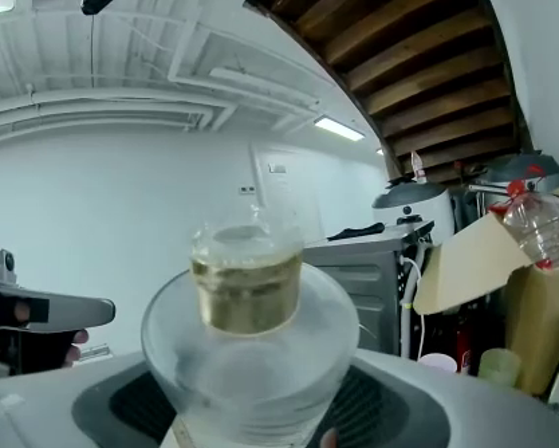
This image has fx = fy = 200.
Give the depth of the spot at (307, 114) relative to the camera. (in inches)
Somewhere near 99.6 inches.
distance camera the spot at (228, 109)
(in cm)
191.0 centimetres.
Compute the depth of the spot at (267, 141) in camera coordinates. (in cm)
Looks like 278.2 centimetres.
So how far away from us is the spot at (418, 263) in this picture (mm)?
Depth: 533 millimetres.
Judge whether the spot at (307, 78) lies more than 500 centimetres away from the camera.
no
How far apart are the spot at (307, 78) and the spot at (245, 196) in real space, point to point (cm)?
My estimate is 156.4 centimetres.
